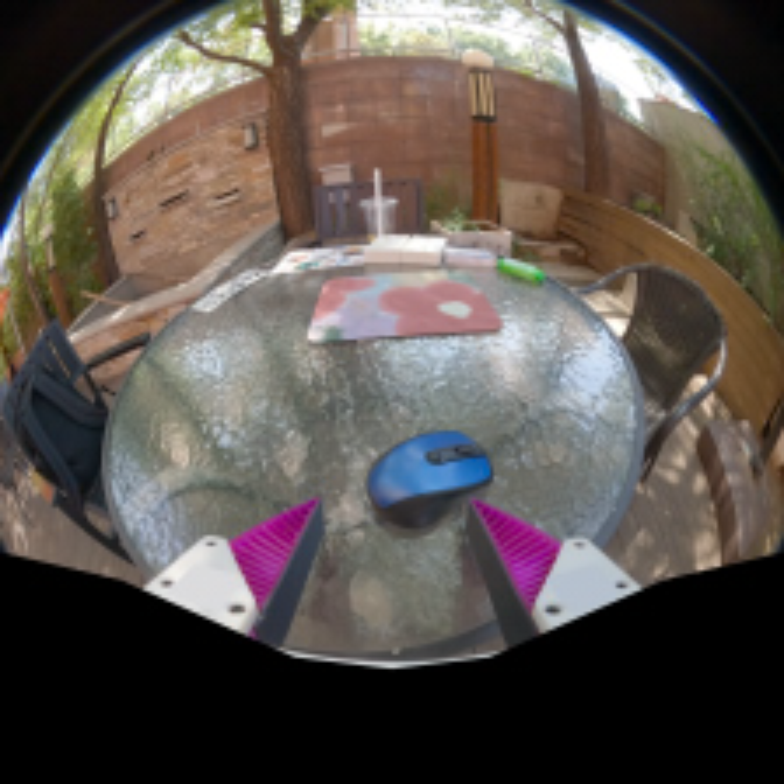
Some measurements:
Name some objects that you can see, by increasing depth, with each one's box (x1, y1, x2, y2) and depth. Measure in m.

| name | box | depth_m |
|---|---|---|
| blue computer mouse | [368, 430, 494, 532] | 0.197 |
| floral mouse pad | [308, 273, 500, 343] | 0.434 |
| green marker | [497, 256, 546, 284] | 0.501 |
| white box | [399, 234, 444, 266] | 0.548 |
| white box | [364, 234, 410, 266] | 0.556 |
| clear plastic cup | [360, 196, 399, 238] | 0.612 |
| black metal chair | [312, 178, 427, 245] | 1.149 |

